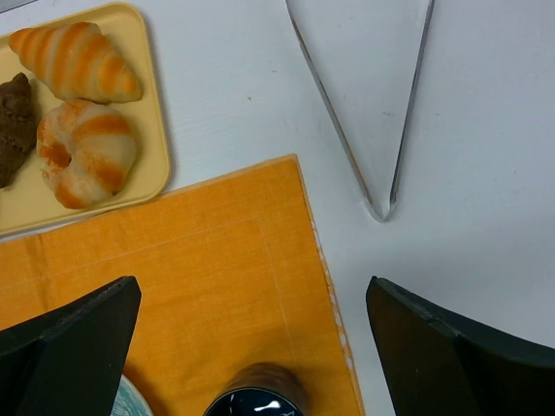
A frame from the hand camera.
The answer for where the croissant located at (73, 58) is vertically in the image relative to the beige tray located at (25, 206) is up.
As seen in the photo, from the gripper the croissant located at (73, 58) is off to the left.
In image coordinates, the beige tray located at (25, 206) lies on the following side of the gripper: left.
To line up with the gripper, the bread located at (85, 141) must be moved to the right in this image.
In image terms, the vertical direction the bread located at (85, 141) must move to reach the croissant located at (73, 58) is up.
